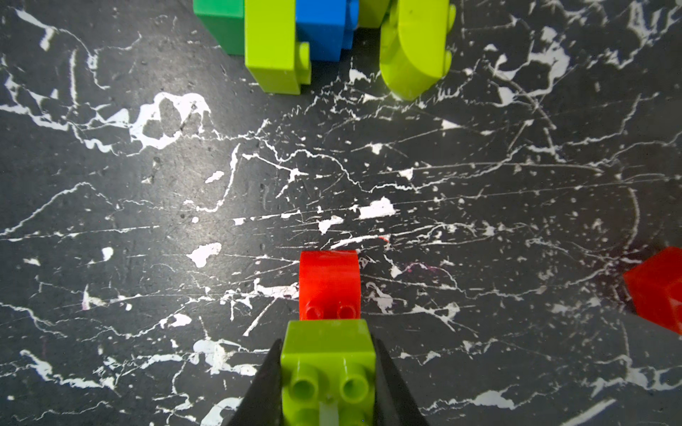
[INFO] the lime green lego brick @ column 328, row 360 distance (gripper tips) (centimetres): 2.0
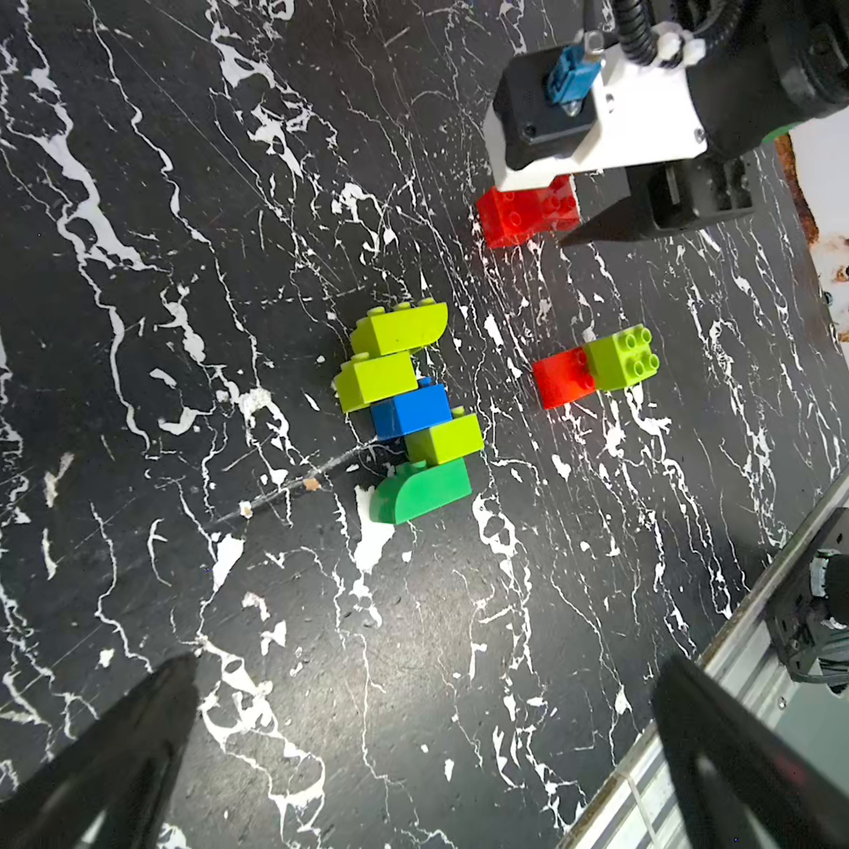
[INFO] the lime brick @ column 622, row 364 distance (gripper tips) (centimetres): 23.5
